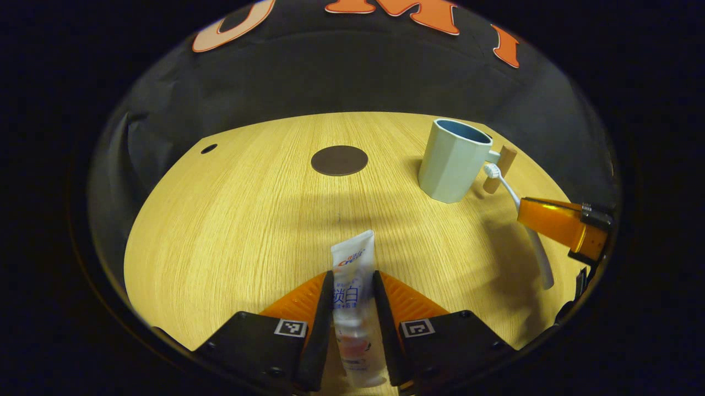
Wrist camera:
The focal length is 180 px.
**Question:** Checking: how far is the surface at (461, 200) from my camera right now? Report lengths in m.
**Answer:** approximately 0.220 m

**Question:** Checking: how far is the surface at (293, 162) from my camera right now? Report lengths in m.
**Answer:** approximately 0.270 m

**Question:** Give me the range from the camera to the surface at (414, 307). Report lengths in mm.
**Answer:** approximately 83 mm

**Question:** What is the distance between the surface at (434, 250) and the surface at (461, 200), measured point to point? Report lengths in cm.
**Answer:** approximately 10.6 cm

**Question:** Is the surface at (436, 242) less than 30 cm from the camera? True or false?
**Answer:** true

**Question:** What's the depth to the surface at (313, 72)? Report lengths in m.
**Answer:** approximately 0.278 m

